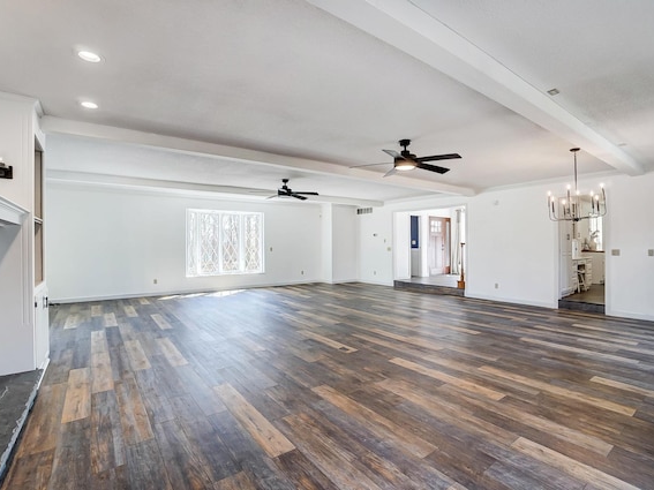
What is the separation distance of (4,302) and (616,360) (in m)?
6.19

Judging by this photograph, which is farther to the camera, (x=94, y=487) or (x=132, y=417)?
(x=132, y=417)

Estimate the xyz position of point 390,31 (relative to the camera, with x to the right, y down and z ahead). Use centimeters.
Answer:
(35, -119, 185)

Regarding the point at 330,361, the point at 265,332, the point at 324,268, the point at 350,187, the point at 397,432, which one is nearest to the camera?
the point at 397,432

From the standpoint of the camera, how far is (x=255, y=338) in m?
4.56

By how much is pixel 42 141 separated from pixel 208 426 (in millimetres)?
3586

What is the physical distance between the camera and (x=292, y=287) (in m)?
9.76

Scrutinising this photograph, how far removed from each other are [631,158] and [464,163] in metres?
2.31

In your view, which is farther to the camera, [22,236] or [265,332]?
[265,332]

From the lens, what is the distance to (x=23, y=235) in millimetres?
3096

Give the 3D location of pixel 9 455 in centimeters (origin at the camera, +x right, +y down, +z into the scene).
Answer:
(-192, 128, 202)

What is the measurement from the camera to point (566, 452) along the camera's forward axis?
2.04 metres

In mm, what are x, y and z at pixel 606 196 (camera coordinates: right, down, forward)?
(5086, -883, 6019)

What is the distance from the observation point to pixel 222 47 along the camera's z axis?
90.0 inches

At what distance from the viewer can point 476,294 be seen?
7883 mm

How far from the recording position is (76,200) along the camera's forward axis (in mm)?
7300

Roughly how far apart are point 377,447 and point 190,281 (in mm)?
7670

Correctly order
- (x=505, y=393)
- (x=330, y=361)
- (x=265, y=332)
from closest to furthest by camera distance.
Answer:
1. (x=505, y=393)
2. (x=330, y=361)
3. (x=265, y=332)

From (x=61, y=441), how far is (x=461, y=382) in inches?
124

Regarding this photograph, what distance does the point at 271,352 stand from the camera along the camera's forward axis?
3.97 meters

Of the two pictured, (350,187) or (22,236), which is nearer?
(22,236)

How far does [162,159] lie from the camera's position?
524 centimetres

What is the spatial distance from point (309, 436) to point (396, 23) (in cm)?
257
